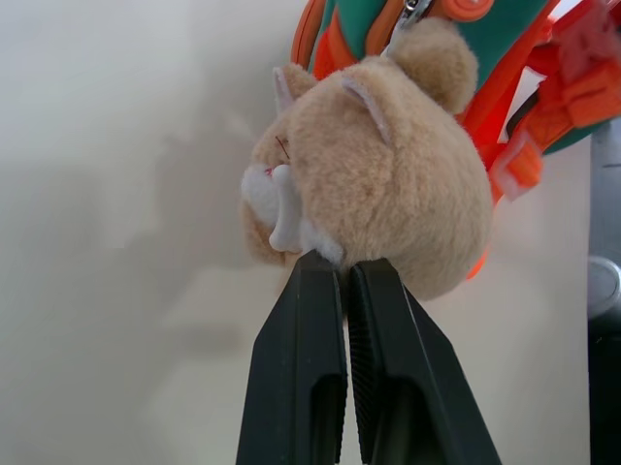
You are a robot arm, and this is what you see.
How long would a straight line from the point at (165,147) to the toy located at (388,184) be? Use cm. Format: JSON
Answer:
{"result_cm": 19.4}
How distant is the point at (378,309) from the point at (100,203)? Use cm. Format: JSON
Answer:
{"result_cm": 20.3}
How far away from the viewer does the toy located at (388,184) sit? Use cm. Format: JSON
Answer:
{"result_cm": 8.6}
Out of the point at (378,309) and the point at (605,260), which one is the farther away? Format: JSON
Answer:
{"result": "point at (605,260)"}
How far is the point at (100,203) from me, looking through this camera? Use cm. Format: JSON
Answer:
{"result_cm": 22.0}
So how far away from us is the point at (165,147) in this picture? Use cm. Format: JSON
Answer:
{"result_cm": 24.1}
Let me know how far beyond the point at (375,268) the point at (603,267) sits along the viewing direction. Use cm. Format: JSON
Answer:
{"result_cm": 19.5}
